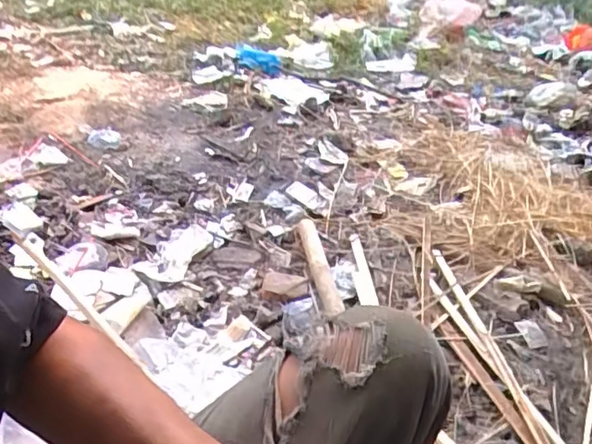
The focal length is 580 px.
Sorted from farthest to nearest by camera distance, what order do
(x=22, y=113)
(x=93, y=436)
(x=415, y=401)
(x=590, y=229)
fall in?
1. (x=22, y=113)
2. (x=590, y=229)
3. (x=415, y=401)
4. (x=93, y=436)

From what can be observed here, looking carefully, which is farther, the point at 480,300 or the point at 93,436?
the point at 480,300

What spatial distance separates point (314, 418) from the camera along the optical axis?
43.9 cm

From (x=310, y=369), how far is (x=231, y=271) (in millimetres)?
818

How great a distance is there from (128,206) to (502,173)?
103.0cm

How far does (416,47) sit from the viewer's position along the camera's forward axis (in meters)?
2.325

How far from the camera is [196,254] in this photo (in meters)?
1.306

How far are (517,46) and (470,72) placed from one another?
0.366 metres

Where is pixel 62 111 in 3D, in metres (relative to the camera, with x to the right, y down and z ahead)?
(-0.674, -0.320, 1.668)

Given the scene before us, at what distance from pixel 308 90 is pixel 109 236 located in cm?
93.9

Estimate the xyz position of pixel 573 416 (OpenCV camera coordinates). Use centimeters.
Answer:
(49.6, 34.7, 103.1)

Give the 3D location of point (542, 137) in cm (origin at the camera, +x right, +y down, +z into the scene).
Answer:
(82.7, -28.5, 193.9)

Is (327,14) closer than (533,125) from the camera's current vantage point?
No

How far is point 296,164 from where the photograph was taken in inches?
64.16

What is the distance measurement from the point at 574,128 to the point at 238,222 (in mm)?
1275

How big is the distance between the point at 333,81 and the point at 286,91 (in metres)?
0.181

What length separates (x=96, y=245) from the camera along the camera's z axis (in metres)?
1.292

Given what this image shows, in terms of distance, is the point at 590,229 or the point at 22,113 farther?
the point at 22,113

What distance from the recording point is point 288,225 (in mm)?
1401

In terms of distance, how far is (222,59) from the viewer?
199.9 cm

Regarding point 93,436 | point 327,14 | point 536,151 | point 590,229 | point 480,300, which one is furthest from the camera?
point 327,14

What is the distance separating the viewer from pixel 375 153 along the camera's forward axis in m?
1.707

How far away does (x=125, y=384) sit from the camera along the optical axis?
37.6cm
